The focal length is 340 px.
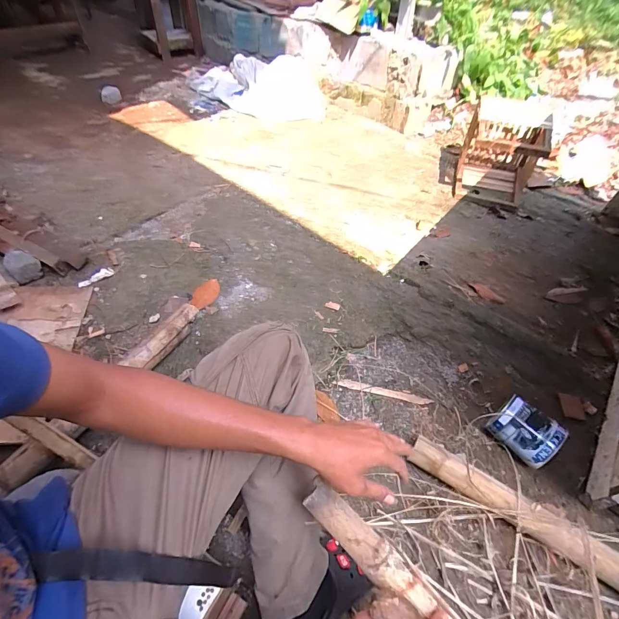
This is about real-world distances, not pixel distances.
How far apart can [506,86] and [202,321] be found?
7.478 ft

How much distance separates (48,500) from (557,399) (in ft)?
3.506

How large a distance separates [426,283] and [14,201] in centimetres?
158.6

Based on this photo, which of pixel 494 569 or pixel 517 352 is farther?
pixel 517 352

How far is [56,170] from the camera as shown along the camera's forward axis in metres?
1.475

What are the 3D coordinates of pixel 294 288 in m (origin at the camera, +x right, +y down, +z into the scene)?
(-0.047, -0.069, 1.097)

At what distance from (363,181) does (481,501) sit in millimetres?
1299

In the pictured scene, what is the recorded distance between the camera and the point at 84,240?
1.195 meters

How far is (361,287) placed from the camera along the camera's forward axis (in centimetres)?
111.7

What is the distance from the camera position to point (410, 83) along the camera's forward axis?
1.813 meters

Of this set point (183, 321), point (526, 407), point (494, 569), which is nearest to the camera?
point (494, 569)

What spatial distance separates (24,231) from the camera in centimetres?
113.8

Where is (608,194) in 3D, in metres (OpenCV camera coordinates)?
(1.356, -0.520, 1.551)

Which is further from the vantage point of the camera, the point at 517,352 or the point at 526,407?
the point at 517,352

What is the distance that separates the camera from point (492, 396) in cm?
90.9

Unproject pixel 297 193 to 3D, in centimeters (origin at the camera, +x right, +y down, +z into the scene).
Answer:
(-5.0, -49.3, 145.2)

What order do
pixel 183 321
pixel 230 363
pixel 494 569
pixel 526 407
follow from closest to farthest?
pixel 230 363
pixel 494 569
pixel 526 407
pixel 183 321

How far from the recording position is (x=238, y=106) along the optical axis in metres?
2.016

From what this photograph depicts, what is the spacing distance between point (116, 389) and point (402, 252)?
1.089 meters

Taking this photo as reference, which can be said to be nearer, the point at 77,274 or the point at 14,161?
the point at 77,274

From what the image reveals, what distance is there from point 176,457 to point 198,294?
712 mm

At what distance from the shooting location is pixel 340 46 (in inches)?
76.63

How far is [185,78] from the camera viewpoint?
225.7 centimetres
